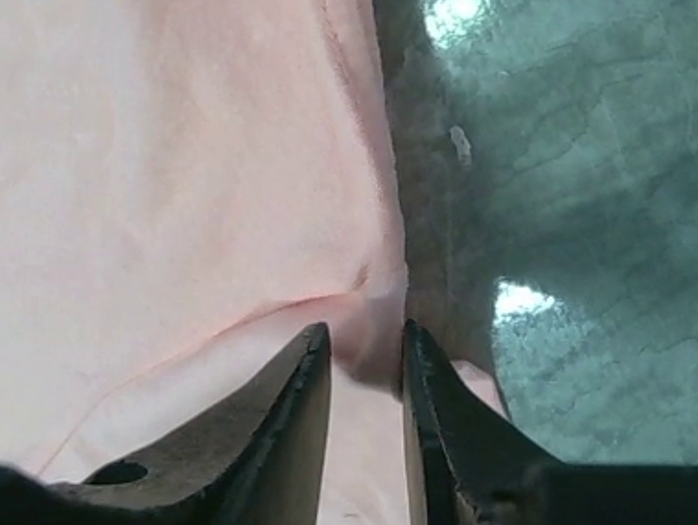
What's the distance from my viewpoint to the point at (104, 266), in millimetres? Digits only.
221
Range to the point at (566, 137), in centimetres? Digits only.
14.7
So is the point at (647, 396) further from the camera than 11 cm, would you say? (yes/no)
yes
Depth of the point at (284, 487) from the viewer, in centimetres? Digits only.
11.0
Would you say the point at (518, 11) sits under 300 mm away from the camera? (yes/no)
yes
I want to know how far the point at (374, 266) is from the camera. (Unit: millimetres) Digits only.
176
